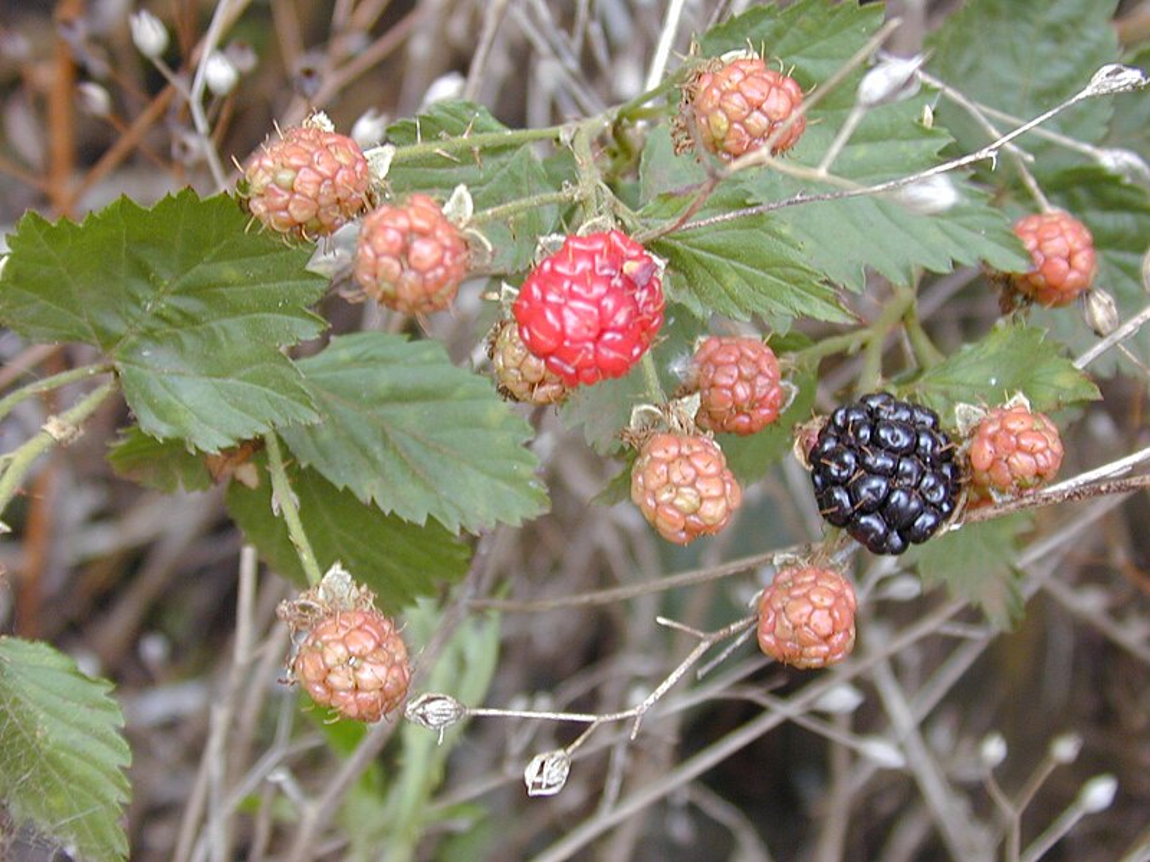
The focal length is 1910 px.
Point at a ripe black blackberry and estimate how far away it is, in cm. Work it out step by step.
Pixel: (886, 473)
Opposite edges: (847, 404), (923, 540)
Span in pixels = sqrt((923 - 847)**2 + (540 - 404)**2) = 156 px
Physical span ~ 1.6 cm
Distance = focal length * physical span / span in pixels = 1910 * 1.6 / 156 = 19.6 cm
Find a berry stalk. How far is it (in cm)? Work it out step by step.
Pixel: (291, 510)
Opposite edges: (265, 434), (315, 585)
Span in pixels = sqrt((315 - 265)**2 + (585 - 434)**2) = 159 px
Physical span ~ 1.7 cm
Distance = focal length * physical span / span in pixels = 1910 * 1.7 / 159 = 20.4 cm
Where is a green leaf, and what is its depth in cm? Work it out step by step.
Pixel: (884, 216)
Opposite edges: (752, 173), (1028, 259)
Span in pixels = sqrt((1028 - 752)**2 + (259 - 173)**2) = 289 px
Physical span ~ 3.3 cm
Distance = focal length * physical span / span in pixels = 1910 * 3.3 / 289 = 21.8 cm
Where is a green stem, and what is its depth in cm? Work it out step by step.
Pixel: (476, 142)
Opposite edges: (393, 155), (569, 127)
Span in pixels = sqrt((569 - 393)**2 + (155 - 127)**2) = 178 px
Physical span ~ 1.9 cm
Distance = focal length * physical span / span in pixels = 1910 * 1.9 / 178 = 20.4 cm
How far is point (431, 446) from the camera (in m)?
0.21
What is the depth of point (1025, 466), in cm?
19.1
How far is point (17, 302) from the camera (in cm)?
20.3
